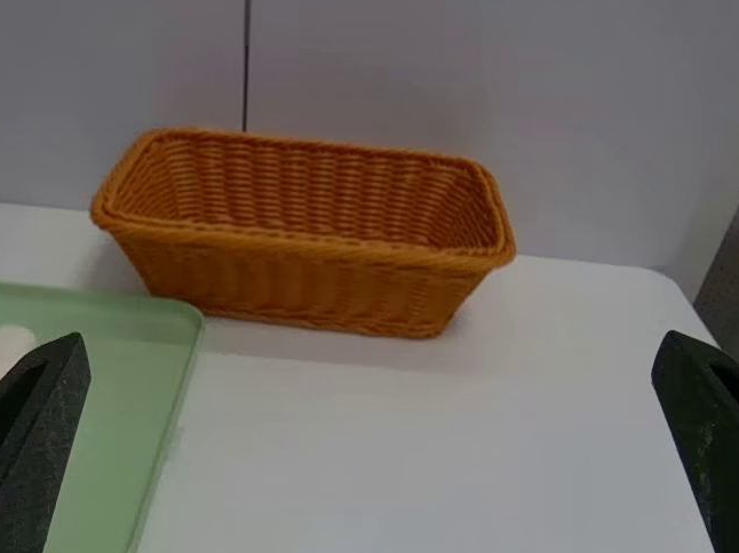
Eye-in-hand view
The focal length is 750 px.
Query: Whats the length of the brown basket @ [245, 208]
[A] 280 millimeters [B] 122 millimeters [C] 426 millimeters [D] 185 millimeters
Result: [A]
